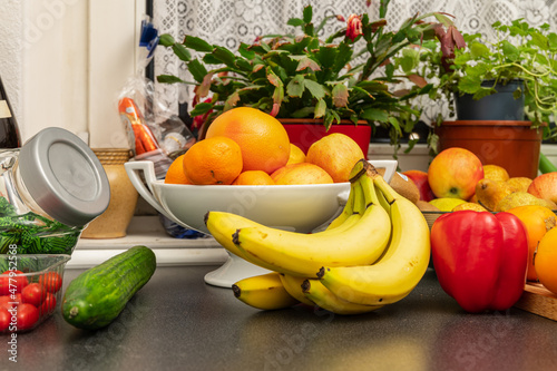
Along the camera's viewing axis, the white fruit bowl at pixel (247, 205) is 86.4cm out.
Between the plastic bag and the surface at (96, 289), the more distant from the lens is the plastic bag.
Measured in 3D, the distance from the bunch of banana at pixel (336, 253) to the terracotta flower pot at pixel (496, 143) is 56.8cm.
The distance from the banana at pixel (236, 222) to the plastic bag at pixel (150, 114) is 56.0cm.
From the viewpoint of this photo, the pile of oranges is 88.7cm away.
From the viewpoint of this photo, the terracotta flower pot at pixel (496, 143) is 123.6cm away.
